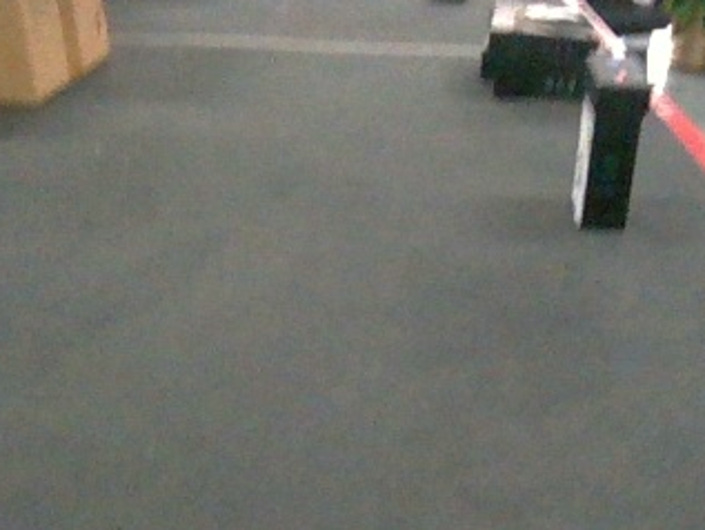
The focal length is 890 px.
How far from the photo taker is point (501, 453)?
0.515 m

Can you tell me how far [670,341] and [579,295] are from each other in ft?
0.287

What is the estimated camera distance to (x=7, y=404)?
0.555 metres

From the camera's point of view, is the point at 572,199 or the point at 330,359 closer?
the point at 330,359

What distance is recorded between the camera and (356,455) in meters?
0.511

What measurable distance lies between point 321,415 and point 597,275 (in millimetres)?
300

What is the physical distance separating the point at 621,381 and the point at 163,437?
29.9cm

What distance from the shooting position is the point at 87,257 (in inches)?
29.40

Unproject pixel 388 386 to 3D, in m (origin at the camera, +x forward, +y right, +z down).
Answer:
(0.578, 0.023, 0.080)

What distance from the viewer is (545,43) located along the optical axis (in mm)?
1139

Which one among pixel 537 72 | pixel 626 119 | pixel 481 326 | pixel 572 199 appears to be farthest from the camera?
pixel 537 72

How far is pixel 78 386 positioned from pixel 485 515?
27.6 cm

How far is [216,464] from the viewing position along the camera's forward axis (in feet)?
1.646

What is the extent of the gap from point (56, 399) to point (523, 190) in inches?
20.29

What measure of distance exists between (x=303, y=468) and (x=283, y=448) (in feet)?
0.071

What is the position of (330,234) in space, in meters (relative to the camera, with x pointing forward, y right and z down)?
(0.796, -0.019, -0.025)

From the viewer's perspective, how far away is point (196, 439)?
52.4 cm

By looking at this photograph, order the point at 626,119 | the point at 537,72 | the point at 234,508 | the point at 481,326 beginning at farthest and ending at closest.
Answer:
1. the point at 537,72
2. the point at 626,119
3. the point at 481,326
4. the point at 234,508

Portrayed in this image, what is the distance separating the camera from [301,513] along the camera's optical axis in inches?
18.32

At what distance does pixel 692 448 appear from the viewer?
51.9cm

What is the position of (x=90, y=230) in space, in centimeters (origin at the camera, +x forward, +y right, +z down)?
(79.8, -22.9, -2.8)

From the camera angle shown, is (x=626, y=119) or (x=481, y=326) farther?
(x=626, y=119)

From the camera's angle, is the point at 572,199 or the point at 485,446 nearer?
the point at 485,446
